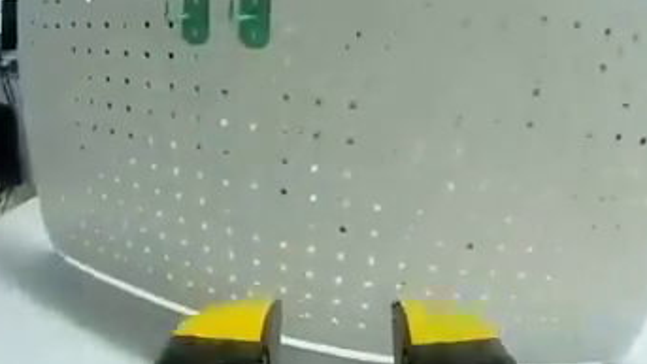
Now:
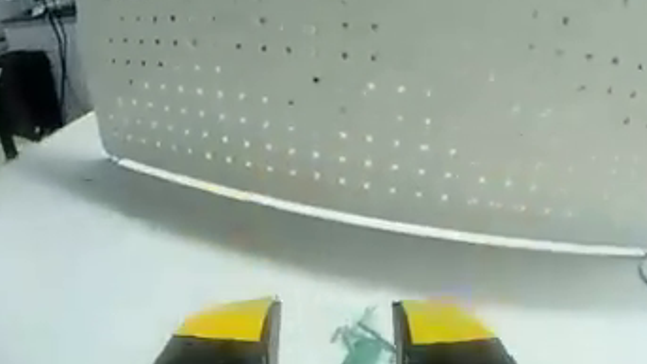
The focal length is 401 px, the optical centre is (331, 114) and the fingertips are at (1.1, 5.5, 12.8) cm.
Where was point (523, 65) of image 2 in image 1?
[479, 182]
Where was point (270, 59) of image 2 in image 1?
[213, 174]
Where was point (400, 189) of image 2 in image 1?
[347, 300]
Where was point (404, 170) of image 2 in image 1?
[354, 281]
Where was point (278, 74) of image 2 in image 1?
[221, 190]
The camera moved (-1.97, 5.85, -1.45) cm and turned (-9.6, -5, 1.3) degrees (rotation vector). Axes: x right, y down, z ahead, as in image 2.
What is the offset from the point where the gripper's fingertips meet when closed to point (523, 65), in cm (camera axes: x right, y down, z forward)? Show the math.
Same point in image 1: (479, 182)
Lens distortion: too large to triangulate
Depth by eye ~ 29.5 cm
Right of the camera ~ 15.5 cm
Down from the camera ~ -4.0 cm
From the fingertips = (right, down, depth) - fingertips = (15.5, -4.0, 29.5) - (1.1, 5.5, 12.8) = (14.4, -9.5, 16.7) cm
Between the fingers? no
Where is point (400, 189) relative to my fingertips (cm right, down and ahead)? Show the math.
Same point in image 1: (347, 300)
Lens distortion: too large to triangulate
Depth by eye ~ 37.6 cm
Right of the camera ~ 6.7 cm
Down from the camera ~ 7.3 cm
From the fingertips = (right, down, depth) - fingertips = (6.7, 7.3, 37.6) - (1.1, 5.5, 12.8) = (5.6, 1.8, 24.8) cm
Between the fingers? no
